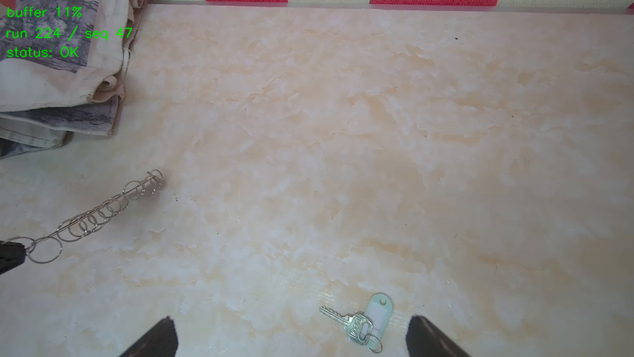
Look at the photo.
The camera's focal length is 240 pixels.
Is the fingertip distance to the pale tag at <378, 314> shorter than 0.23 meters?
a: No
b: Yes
b: Yes
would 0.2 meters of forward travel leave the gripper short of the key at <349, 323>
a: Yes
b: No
b: No
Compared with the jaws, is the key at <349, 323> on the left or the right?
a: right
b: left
a: right
